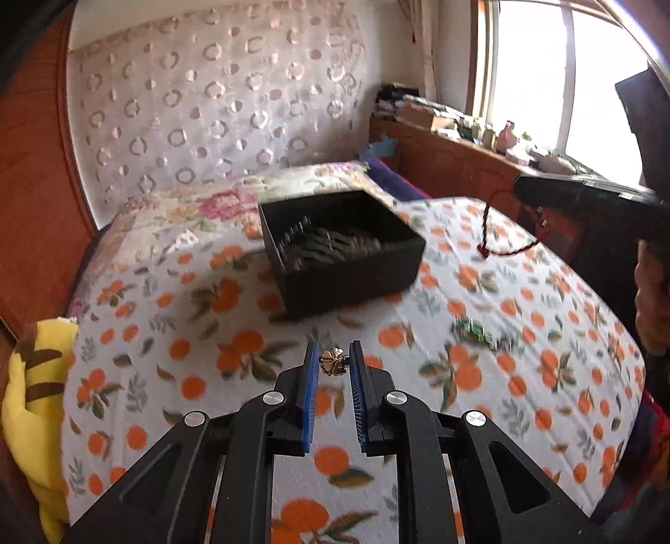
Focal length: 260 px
Prompt: Which one is farther, camera-wise: the point at 389,149 or the point at 263,182?
Response: point at 389,149

Prompt: Let me know the depth of the point at 220,314. Report lengths in cm. No need to be exact. Digits only.
Response: 22

Prompt: depth from camera for the point at 285,241
Report lengths in cm. No need to be exact. Digits only.
Response: 28

